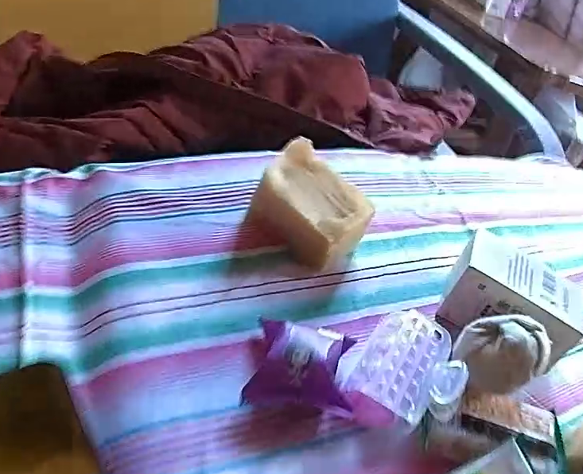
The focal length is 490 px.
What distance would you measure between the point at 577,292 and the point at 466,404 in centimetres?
13.6

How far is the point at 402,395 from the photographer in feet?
0.767

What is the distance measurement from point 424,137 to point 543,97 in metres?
0.706

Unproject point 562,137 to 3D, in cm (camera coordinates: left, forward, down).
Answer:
(-63.9, 103.0, -27.0)

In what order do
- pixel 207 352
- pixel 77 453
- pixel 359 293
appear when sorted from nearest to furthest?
pixel 77 453 < pixel 207 352 < pixel 359 293

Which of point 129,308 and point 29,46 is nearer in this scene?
point 129,308

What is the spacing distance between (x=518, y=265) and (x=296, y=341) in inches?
6.82

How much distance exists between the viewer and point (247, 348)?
0.273 meters

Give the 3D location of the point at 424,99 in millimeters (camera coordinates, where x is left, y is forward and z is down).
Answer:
(-187, 663, -202)

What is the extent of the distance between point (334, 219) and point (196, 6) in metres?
0.643

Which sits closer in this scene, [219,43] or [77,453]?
[77,453]

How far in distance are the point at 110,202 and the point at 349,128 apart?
30.2 cm

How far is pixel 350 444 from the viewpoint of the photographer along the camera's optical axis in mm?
243

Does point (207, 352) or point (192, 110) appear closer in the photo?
point (207, 352)

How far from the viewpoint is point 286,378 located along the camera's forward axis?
0.770 ft

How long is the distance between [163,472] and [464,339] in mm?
177

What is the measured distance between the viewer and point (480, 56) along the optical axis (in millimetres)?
991

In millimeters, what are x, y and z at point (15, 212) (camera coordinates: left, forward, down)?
(195, 314, -27)

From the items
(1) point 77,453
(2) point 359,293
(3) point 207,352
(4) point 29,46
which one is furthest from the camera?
(4) point 29,46

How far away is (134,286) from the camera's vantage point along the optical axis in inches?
11.24

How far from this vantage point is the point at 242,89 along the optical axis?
0.491 meters

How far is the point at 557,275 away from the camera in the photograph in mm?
319

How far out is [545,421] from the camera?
26.3cm
